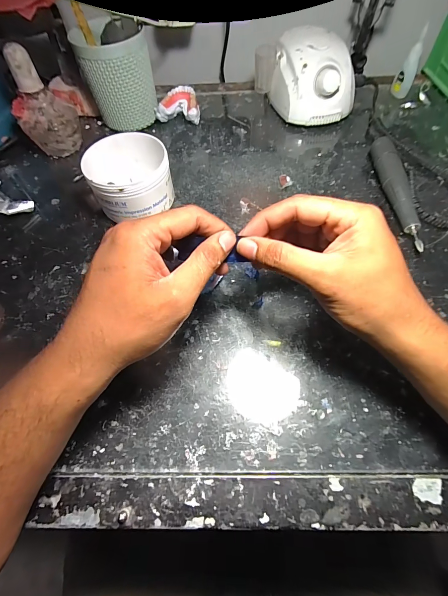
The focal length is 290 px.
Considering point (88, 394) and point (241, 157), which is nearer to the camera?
point (88, 394)

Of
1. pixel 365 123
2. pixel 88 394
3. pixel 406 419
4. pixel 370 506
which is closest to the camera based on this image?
pixel 88 394

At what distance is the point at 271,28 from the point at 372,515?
63.8 cm

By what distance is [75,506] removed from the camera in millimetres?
211

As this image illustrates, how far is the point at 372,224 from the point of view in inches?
7.25

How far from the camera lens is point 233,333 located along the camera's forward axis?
10.79 inches

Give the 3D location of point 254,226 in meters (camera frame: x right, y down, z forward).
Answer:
(0.022, -0.053, 0.212)

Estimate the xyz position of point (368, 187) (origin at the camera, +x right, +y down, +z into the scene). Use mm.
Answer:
(185, -142, 369)

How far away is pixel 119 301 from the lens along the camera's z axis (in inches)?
6.61

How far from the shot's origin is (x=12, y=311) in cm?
29.5

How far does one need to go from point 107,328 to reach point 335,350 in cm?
19.6

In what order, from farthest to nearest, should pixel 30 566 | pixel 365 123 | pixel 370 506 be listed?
pixel 30 566
pixel 365 123
pixel 370 506

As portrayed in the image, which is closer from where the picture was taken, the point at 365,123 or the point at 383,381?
the point at 383,381

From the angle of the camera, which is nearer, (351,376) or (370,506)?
(370,506)

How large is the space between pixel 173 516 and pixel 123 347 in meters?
0.134

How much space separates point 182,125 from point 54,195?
0.224 metres

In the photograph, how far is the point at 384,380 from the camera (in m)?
0.248

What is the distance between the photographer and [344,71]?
39.3cm

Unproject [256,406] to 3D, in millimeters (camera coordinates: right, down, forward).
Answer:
(27, 91, 241)

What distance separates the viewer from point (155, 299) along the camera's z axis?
6.75 inches

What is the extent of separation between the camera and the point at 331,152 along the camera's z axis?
40.6 centimetres

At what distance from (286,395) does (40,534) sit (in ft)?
3.315

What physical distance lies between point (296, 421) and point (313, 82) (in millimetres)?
429
